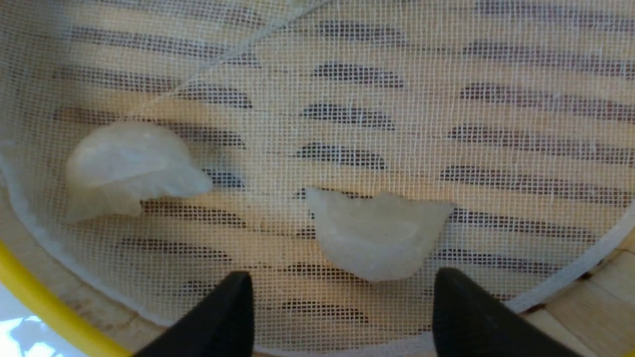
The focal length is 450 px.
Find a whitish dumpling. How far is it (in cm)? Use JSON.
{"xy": [131, 166], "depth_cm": 13.9}
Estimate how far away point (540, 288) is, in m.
0.150
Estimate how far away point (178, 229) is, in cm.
15.4
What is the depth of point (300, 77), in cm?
14.9
